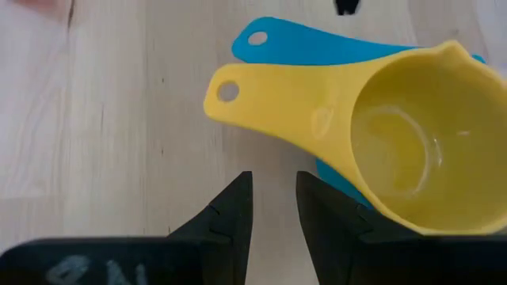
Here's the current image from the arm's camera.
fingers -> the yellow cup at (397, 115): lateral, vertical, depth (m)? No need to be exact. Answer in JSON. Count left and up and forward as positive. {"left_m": -0.07, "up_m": 0.02, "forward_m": 0.05}
